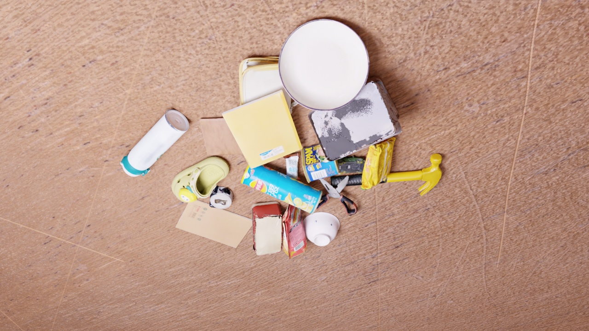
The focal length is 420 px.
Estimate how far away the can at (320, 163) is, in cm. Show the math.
Opposite edges: (314, 145), (323, 178)
Actual size ~ 8.7 cm
Size in the image = sqrt((323 - 314)**2 + (178 - 145)**2) = 34 px
Distance = focal length * actual size / size in the image = 420 * 8.7 / 34 = 107.5 cm
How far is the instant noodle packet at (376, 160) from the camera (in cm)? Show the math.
Opposite edges: (394, 137), (362, 188)
Actual size ~ 15.5 cm
Size in the image = sqrt((394 - 362)**2 + (188 - 137)**2) = 60 px
Distance = focal length * actual size / size in the image = 420 * 15.5 / 60 = 108.5 cm
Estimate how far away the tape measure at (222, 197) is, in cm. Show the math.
Opposite edges: (210, 197), (233, 197)
Actual size ~ 6.7 cm
Size in the image = 233 - 210 = 23 px
Distance = focal length * actual size / size in the image = 420 * 6.7 / 23 = 122.3 cm
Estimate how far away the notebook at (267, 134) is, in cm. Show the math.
Opposite edges: (234, 139), (292, 117)
Actual size ~ 14.7 cm
Size in the image = sqrt((292 - 234)**2 + (139 - 117)**2) = 62 px
Distance = focal length * actual size / size in the image = 420 * 14.7 / 62 = 99.6 cm
